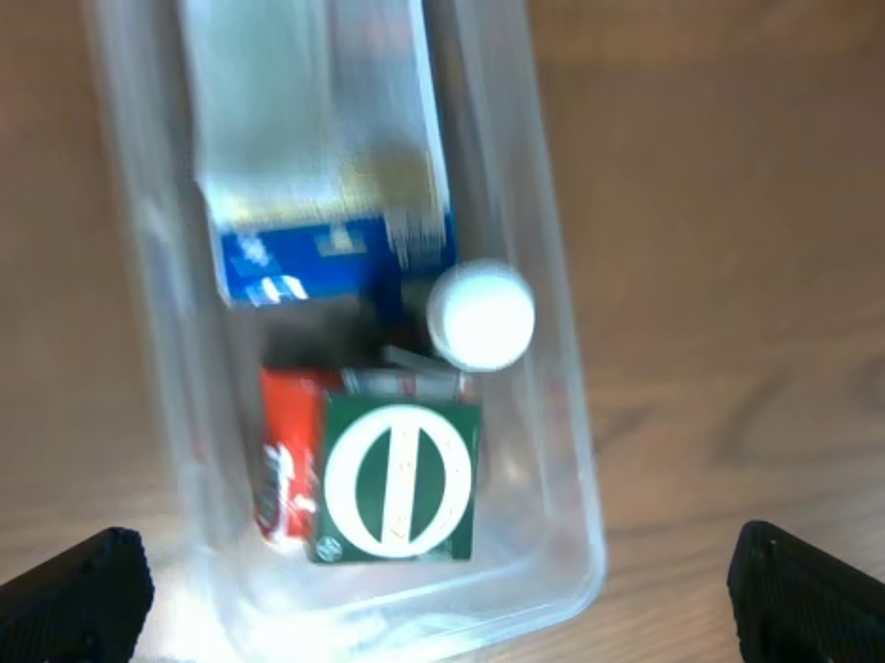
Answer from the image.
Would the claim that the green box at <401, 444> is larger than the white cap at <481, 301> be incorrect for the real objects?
no

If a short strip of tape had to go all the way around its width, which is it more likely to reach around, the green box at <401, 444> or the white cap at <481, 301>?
the white cap

